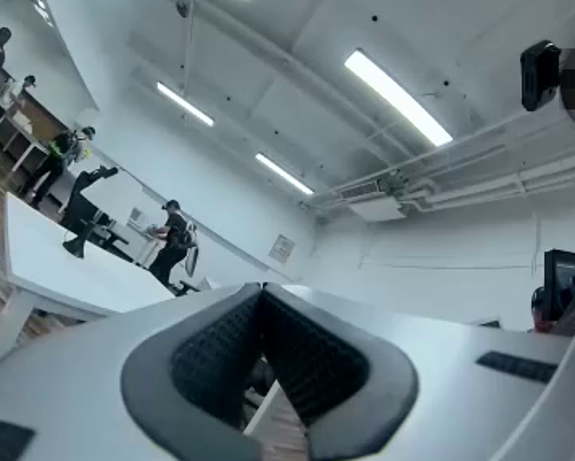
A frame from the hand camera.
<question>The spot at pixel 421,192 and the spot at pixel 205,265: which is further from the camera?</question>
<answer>the spot at pixel 205,265</answer>
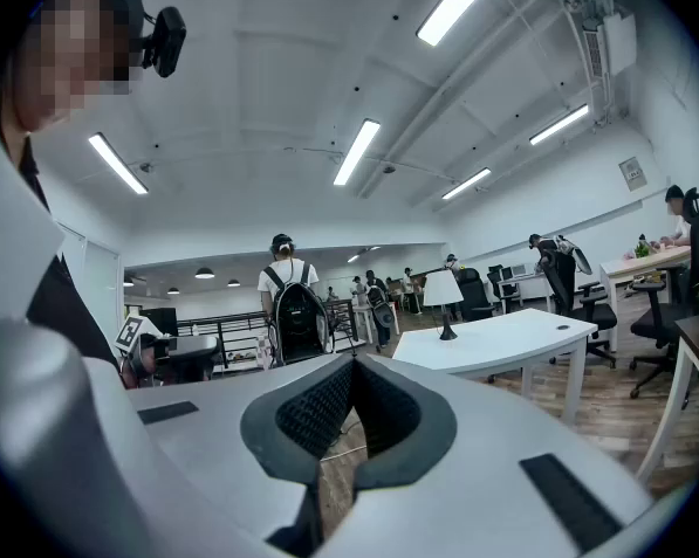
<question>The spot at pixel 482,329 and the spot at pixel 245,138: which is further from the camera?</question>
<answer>the spot at pixel 245,138</answer>
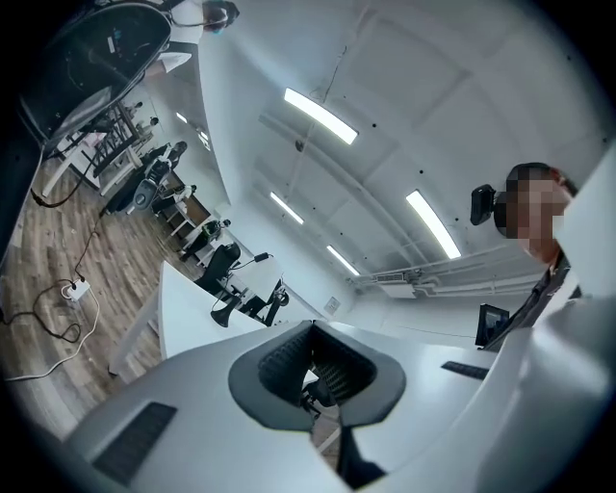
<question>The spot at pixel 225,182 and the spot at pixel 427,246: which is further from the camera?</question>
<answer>the spot at pixel 225,182</answer>
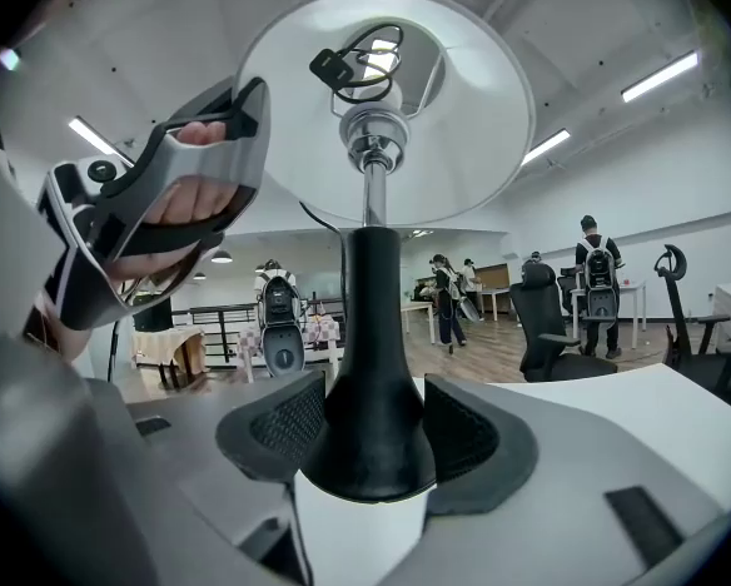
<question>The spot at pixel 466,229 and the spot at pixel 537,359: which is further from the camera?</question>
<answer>the spot at pixel 466,229</answer>
